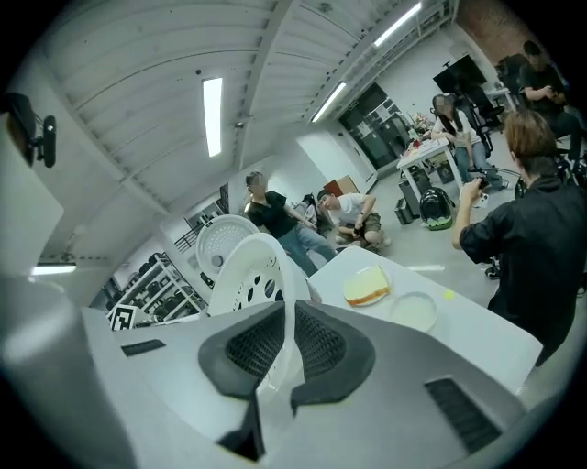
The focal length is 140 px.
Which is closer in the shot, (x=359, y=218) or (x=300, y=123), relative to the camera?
(x=359, y=218)

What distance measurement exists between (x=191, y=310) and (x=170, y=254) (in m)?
1.263

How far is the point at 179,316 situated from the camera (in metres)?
2.013

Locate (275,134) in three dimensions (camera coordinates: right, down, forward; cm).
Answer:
(-41.8, -254.0, 314.4)

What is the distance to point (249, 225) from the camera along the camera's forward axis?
0.503 m

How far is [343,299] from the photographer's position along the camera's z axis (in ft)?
1.350

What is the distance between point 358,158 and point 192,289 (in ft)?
18.325

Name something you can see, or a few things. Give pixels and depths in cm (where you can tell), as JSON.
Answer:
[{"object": "small round dish", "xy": [414, 310]}, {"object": "yellow sponge", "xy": [368, 287], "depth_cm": 34.9}]

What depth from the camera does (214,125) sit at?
129.7 centimetres

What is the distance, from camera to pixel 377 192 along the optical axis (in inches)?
127.84

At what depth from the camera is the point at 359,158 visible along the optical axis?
379.0 cm

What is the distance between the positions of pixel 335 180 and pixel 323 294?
302.6cm

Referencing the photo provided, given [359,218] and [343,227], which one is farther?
[343,227]

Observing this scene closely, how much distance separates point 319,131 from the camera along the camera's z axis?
10.957 ft

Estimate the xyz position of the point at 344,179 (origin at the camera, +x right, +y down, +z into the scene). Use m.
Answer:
(1.279, -1.288, 3.127)

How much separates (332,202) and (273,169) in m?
3.256

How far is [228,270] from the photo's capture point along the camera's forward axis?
0.198 m
